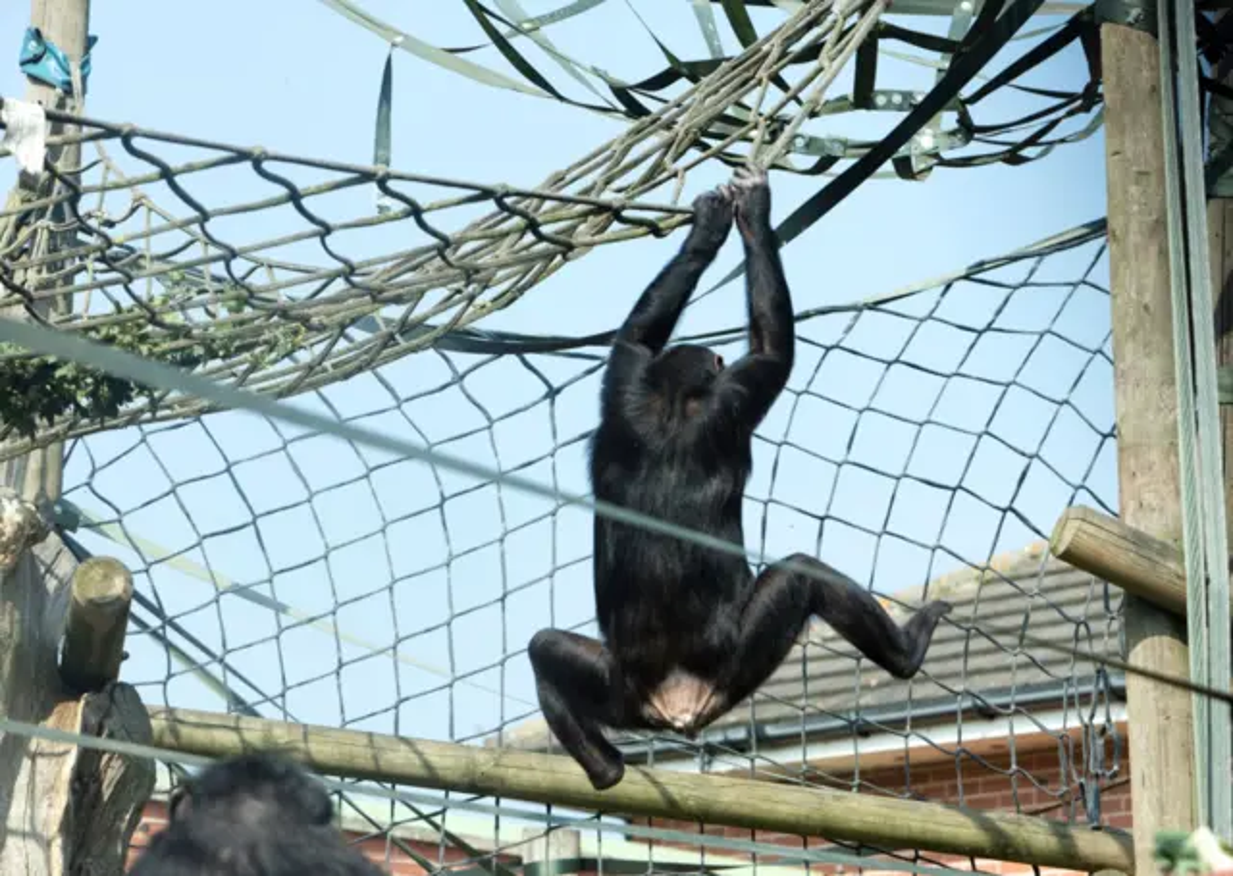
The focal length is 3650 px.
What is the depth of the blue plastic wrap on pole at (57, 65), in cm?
907.0
